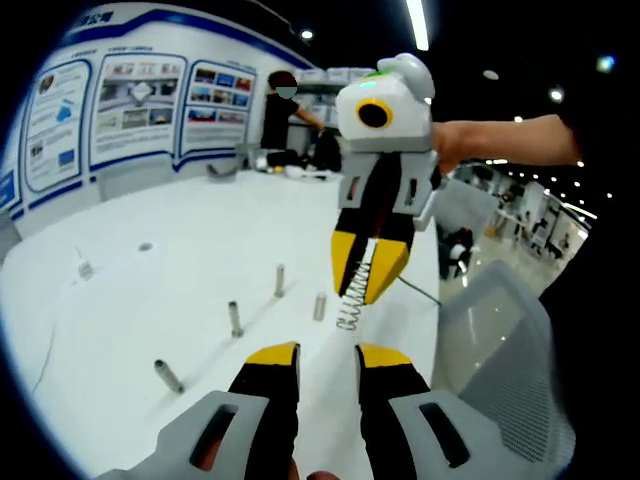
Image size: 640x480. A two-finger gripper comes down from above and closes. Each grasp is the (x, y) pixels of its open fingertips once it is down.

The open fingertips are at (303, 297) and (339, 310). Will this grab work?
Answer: Yes

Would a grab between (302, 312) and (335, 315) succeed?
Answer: No

